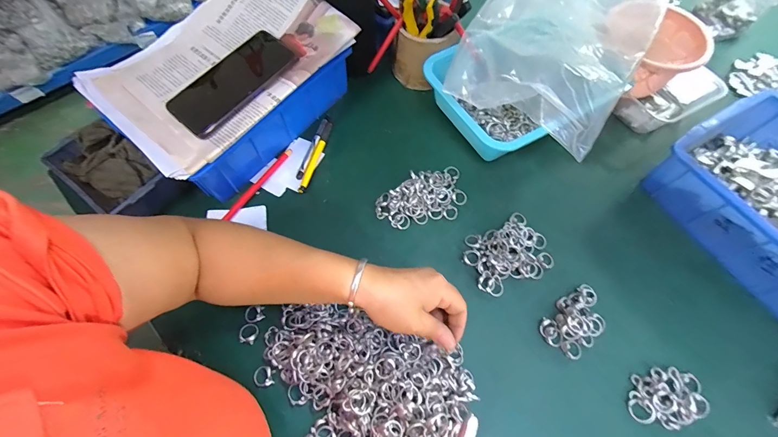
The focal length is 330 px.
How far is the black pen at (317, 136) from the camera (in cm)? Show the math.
Edge pixels: (329, 118), (300, 179)
Physical size across the line of sight ≈ 10.1 cm
Apparent size = √((329 - 300)² + (179 - 118)²) = 68 px
Distance from the camera = focal length × physical size / apparent size = 330 × 10.1 / 68 = 49.0 cm
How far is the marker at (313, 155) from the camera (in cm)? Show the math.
Edge pixels: (329, 120), (298, 191)
Physical size across the line of sight ≈ 11.6 cm
Apparent size = √((329 - 298)² + (191 - 120)²) = 77 px
Distance from the camera = focal length × physical size / apparent size = 330 × 11.6 / 77 = 49.7 cm
